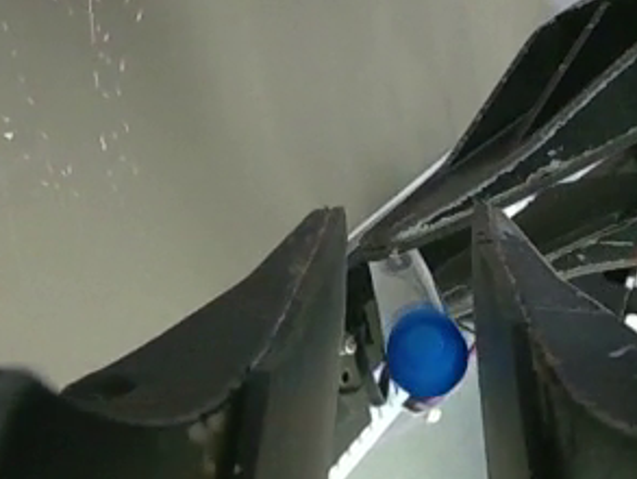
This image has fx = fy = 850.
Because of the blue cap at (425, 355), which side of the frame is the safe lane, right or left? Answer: Left.
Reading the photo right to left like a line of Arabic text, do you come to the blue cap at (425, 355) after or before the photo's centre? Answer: Before.
